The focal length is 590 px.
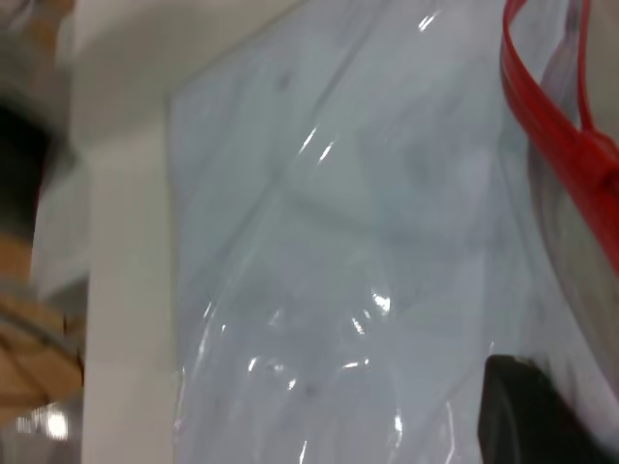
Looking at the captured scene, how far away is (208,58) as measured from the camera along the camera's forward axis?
359mm

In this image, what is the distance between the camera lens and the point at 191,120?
343 millimetres

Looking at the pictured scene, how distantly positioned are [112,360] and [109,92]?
0.200 meters

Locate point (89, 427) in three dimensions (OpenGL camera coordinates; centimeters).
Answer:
(-10.4, -9.3, -28.9)

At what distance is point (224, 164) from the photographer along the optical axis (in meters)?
0.307

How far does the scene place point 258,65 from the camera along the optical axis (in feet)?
1.081

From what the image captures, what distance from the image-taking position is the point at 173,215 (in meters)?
0.318

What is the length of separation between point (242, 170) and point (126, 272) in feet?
0.291

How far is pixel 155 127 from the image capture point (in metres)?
0.361

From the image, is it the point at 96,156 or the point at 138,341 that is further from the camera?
the point at 96,156

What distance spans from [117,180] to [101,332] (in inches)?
3.87

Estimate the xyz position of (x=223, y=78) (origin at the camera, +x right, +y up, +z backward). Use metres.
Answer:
(-0.047, 0.092, -0.342)

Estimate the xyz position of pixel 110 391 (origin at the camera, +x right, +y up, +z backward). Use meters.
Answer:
(-0.095, -0.076, -0.290)

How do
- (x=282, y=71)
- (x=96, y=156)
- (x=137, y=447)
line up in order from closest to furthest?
1. (x=137, y=447)
2. (x=282, y=71)
3. (x=96, y=156)

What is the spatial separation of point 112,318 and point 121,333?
0.51 inches

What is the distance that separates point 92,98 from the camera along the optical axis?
420 mm

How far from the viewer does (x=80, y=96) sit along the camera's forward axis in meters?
0.430

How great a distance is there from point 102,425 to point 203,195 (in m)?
0.123

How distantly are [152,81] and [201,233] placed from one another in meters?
0.141

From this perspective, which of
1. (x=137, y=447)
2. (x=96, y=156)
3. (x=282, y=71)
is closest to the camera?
(x=137, y=447)

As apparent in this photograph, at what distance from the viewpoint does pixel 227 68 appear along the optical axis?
0.344 metres

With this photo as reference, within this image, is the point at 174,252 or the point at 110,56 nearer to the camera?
the point at 174,252

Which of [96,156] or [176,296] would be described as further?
[96,156]
